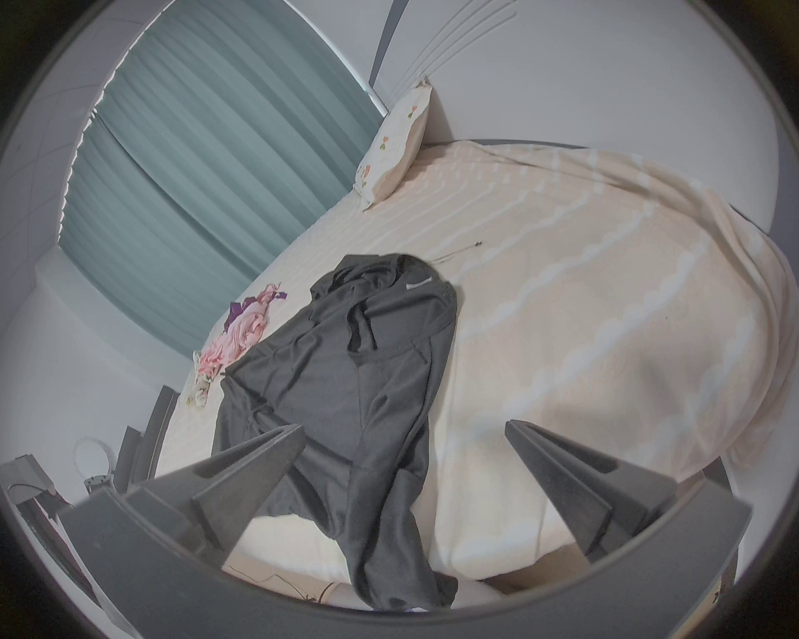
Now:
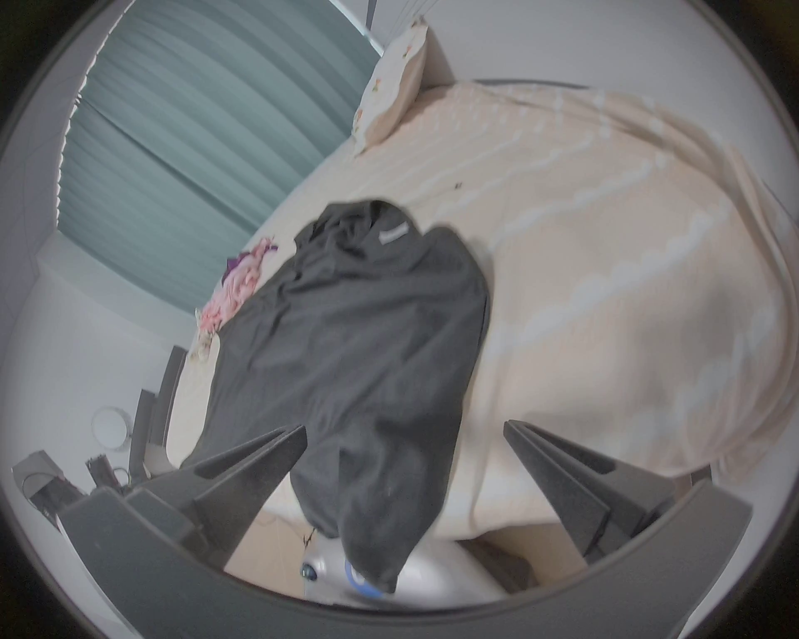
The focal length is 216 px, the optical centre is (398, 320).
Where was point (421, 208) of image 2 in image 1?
[446, 263]
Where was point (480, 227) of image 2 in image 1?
[507, 282]
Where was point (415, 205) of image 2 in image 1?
[438, 260]
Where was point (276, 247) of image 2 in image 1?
[284, 295]
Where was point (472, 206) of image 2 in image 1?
[496, 263]
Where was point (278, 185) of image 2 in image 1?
[279, 233]
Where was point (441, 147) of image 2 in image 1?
[451, 205]
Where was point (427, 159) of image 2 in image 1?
[440, 217]
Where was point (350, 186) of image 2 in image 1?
[363, 239]
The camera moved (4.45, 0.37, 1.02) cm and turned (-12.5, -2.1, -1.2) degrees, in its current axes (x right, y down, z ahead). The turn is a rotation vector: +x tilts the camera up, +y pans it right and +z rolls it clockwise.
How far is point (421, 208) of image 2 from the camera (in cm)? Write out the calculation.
Same point in image 1: (446, 263)
Lens distortion: too large to triangulate
Estimated depth ≈ 23.3 cm
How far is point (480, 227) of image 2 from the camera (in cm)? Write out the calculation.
Same point in image 1: (507, 282)
Lens distortion: too large to triangulate
Estimated depth ≈ 17.0 cm
